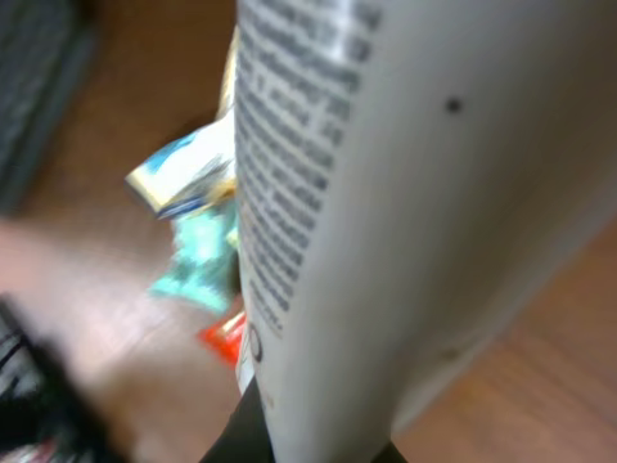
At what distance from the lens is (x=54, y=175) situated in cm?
57.8

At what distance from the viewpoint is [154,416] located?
438 mm

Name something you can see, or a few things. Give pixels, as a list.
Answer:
- tube (411, 193)

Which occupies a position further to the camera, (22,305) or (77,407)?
(22,305)

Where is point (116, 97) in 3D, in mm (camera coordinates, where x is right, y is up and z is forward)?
(-257, 180, 552)

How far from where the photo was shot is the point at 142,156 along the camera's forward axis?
51.2 cm

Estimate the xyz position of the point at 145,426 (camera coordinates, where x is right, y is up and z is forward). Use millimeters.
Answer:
(-173, -207, 440)

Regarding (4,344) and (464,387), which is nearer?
(464,387)

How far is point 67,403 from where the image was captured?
0.474 metres

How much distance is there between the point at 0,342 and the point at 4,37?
15.02 inches

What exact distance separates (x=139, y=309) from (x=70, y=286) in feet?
0.417

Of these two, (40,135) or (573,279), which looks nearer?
(573,279)

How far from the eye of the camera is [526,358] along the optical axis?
307 millimetres

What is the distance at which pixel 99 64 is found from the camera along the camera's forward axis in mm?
580

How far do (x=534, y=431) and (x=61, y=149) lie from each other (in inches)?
25.18

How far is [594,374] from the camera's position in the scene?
0.946 ft

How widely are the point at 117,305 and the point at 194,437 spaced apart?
7.03 inches

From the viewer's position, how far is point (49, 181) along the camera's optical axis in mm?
581
